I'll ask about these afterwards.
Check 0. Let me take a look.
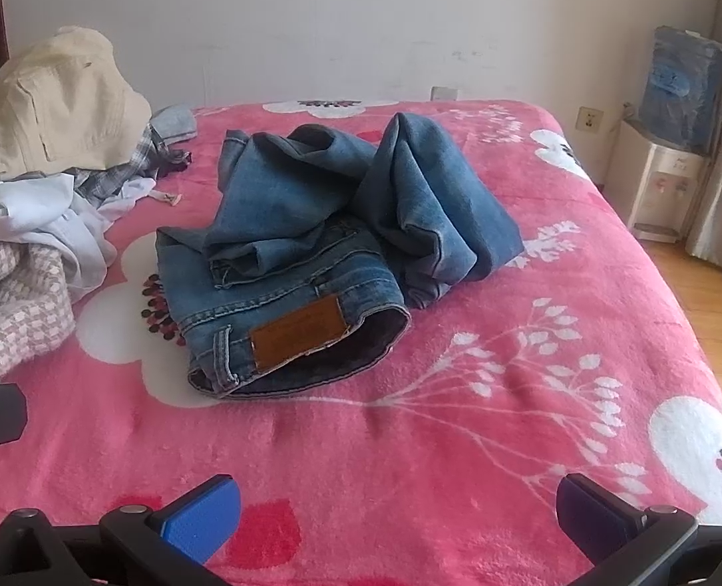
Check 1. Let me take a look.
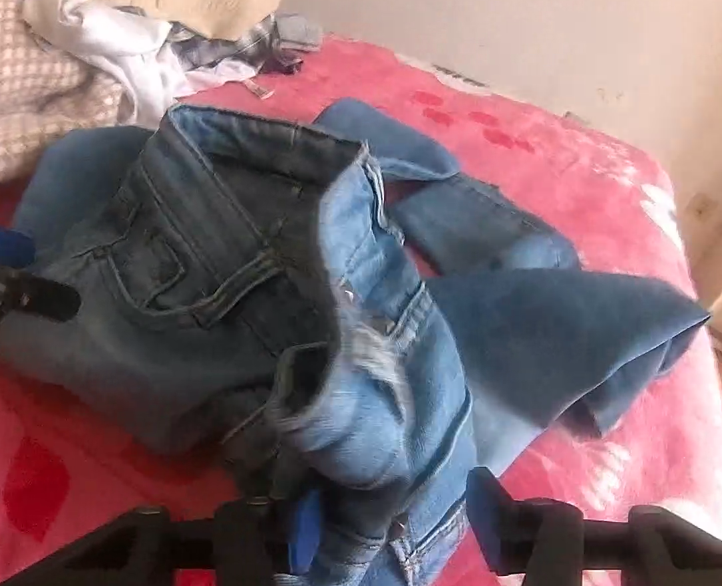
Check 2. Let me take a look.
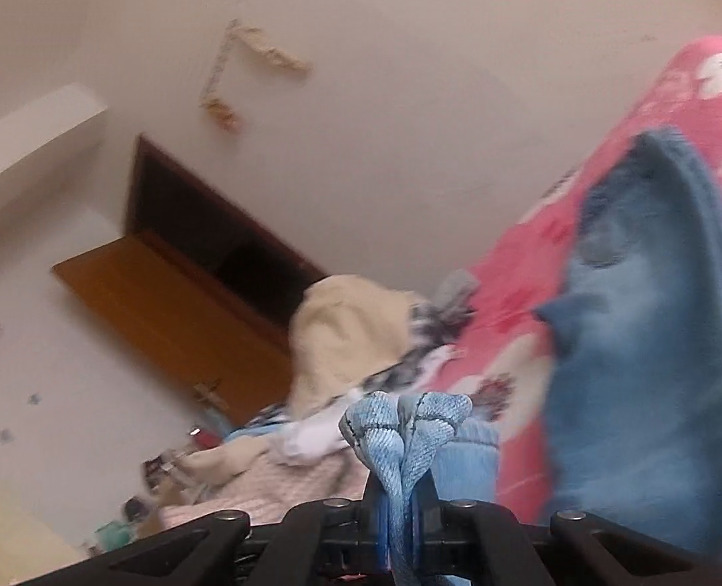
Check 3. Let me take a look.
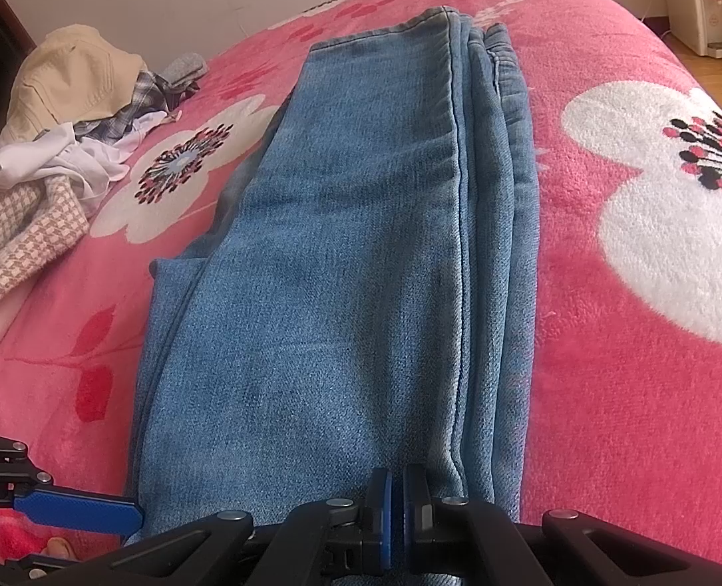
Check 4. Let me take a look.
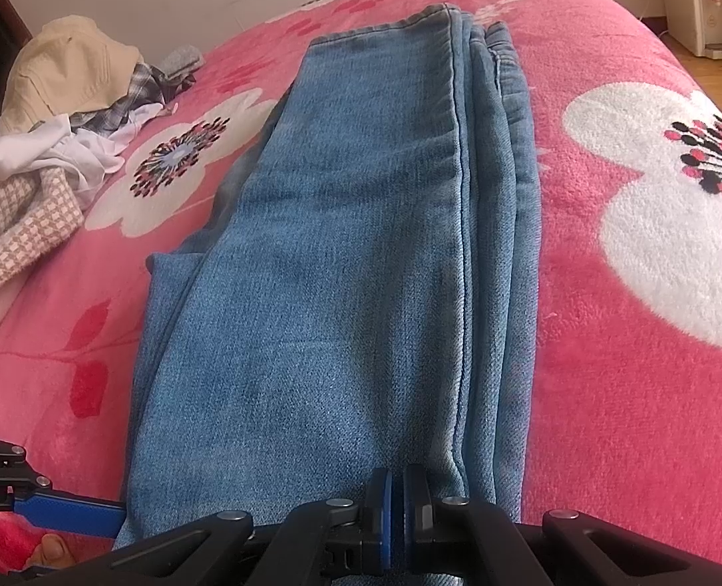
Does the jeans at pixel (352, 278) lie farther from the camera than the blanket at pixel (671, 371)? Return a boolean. true
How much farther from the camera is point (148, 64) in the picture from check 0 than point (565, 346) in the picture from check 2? 110.7 cm
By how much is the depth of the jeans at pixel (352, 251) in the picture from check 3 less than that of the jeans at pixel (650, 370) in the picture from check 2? 6.2 cm
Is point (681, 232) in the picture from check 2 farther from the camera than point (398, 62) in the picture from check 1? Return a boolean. false
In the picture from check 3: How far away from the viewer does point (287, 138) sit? 30.7 cm
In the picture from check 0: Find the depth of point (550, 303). 42.1 cm
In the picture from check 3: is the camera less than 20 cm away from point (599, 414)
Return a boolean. true
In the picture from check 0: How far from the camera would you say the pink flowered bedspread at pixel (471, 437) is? 31.6 cm
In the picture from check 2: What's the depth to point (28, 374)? 223.8 cm
